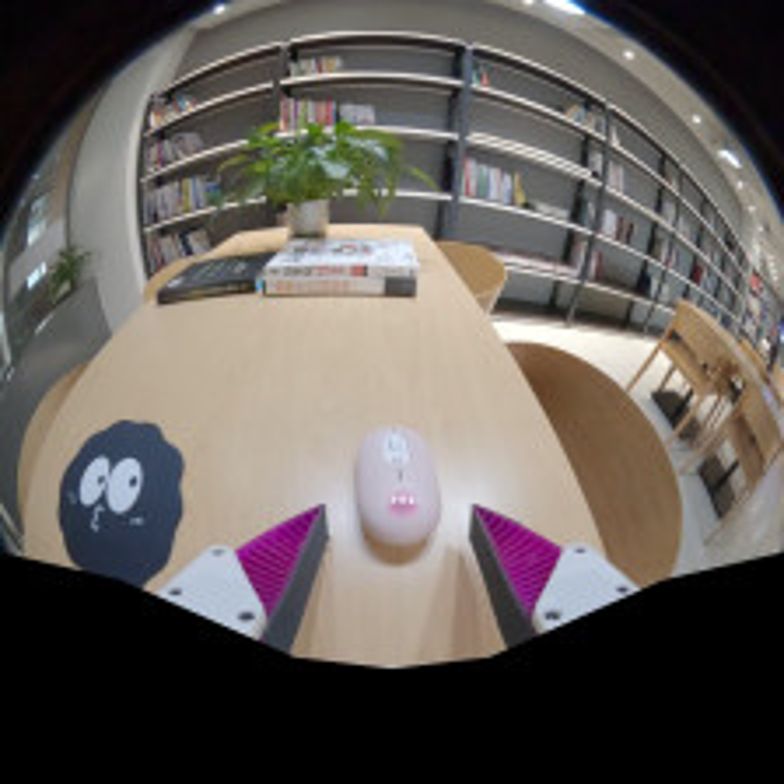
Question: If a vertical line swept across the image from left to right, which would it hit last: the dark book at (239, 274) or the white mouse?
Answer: The white mouse

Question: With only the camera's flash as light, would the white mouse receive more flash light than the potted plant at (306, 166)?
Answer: Yes

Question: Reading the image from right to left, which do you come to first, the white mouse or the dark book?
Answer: The white mouse

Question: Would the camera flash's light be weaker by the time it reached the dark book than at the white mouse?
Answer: Yes

